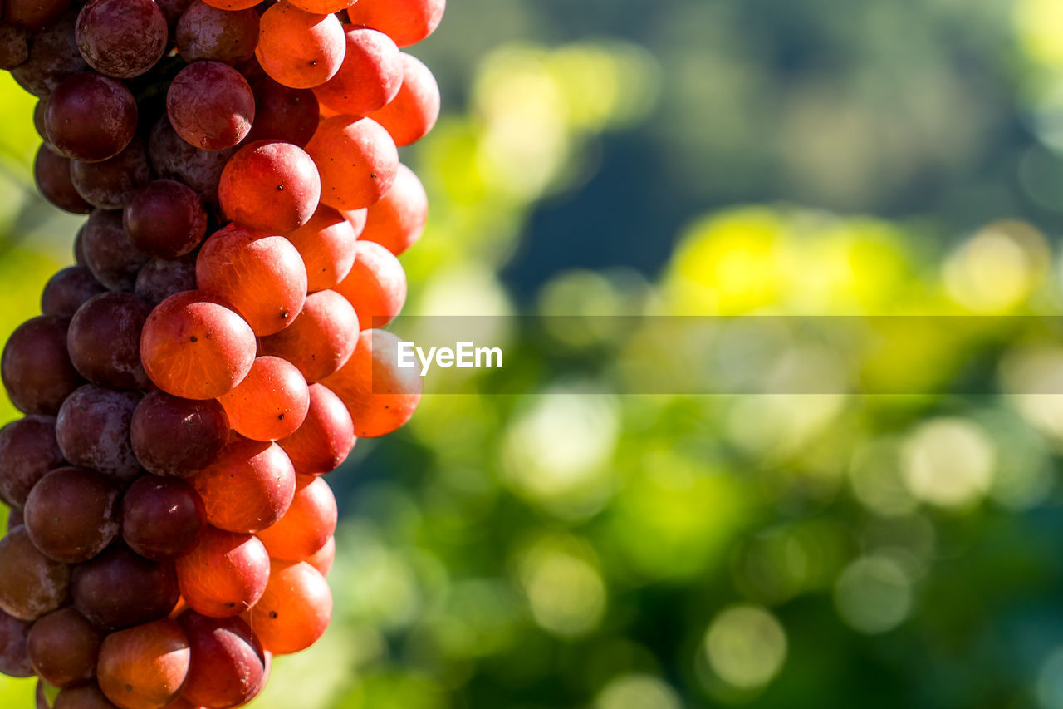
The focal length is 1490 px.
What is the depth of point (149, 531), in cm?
22.3
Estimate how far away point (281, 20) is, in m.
0.22
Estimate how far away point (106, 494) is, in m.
0.23
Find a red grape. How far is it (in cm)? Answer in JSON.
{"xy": [196, 346], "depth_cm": 21.6}
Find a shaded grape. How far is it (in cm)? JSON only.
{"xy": [124, 590], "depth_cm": 22.7}
